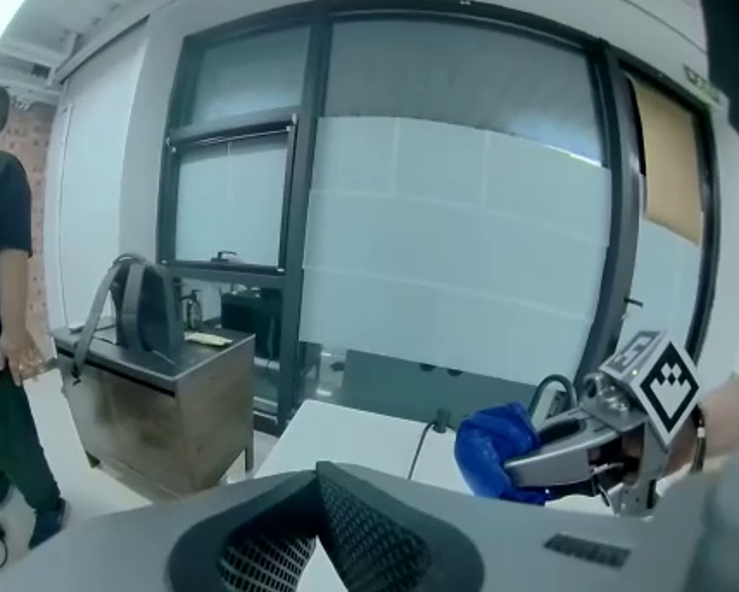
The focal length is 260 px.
How far does the point at (285, 259) lie from the point of view of this shot? A rough figure will do.
1.3 m
Range to the point at (242, 228)? A rough figure will do.
1.3 m
Please determine whether the point at (138, 454) is closer to the camera than the point at (389, 154). (yes/no)
yes
How much distance separates the camera from the point at (316, 156)? A rough figure will do.
1.3 m
How much is the distance from the point at (389, 154) to the point at (268, 163)? A rough figure will do.
0.6 m
What's the camera's distance to the point at (268, 163)? A rough figure will do.
1.3 m
Estimate depth: the point at (423, 361). A rough figure will do.
1.3 m
